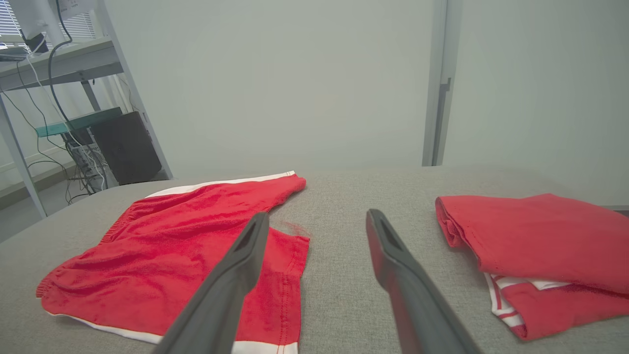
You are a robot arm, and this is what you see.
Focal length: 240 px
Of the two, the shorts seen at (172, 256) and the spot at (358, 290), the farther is the shorts seen at (172, 256).
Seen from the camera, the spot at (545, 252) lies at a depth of twenty-two centimetres.
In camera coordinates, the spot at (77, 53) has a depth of eighty-six centimetres.
